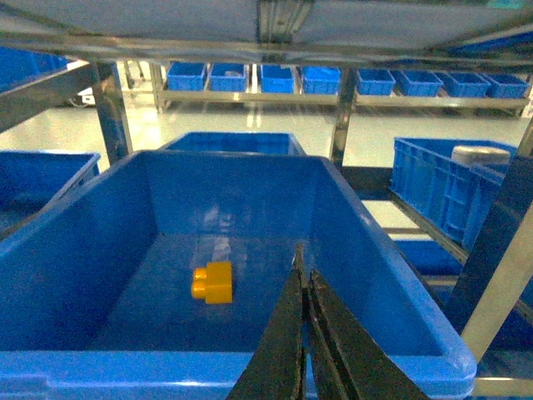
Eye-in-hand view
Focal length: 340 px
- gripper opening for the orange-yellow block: 5.9 cm.
